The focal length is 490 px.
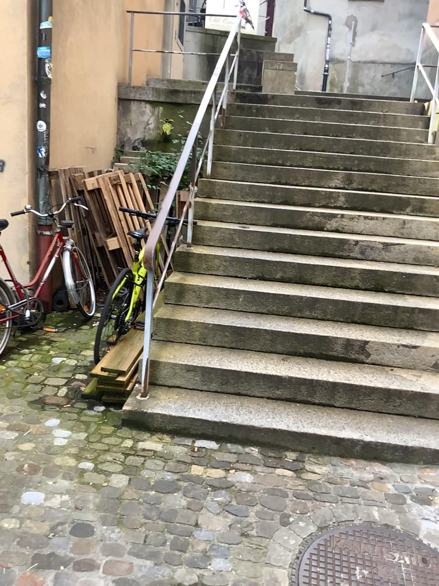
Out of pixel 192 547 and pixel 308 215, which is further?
pixel 308 215

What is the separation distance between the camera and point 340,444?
2.62 m

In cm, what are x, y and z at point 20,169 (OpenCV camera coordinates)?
(-160, -94, 392)

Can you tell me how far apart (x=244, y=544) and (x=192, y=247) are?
236 cm

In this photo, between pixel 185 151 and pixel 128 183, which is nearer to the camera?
pixel 185 151

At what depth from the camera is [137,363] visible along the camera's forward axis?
2893mm

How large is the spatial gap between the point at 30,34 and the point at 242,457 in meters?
3.43

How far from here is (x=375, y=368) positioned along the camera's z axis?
3.02 metres

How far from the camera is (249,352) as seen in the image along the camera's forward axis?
10.2 feet

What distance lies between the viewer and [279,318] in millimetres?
3354

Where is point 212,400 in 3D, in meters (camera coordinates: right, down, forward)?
(-0.04, 0.67, 2.86)

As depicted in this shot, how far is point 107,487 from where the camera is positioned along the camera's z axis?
221 centimetres

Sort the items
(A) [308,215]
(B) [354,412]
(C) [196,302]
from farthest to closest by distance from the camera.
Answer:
(A) [308,215] > (C) [196,302] > (B) [354,412]

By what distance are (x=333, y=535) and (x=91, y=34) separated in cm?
488

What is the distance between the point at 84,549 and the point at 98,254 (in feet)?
10.4

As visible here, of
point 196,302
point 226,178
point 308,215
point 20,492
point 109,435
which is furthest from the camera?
point 226,178

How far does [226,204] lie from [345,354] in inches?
73.4

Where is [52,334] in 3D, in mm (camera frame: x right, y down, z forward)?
(-1284, 368, 3760)

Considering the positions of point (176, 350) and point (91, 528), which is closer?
point (91, 528)

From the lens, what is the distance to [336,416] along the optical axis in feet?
9.04

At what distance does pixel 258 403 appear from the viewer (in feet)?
9.35

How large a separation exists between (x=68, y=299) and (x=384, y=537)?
3.12 meters

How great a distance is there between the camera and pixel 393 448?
259 centimetres
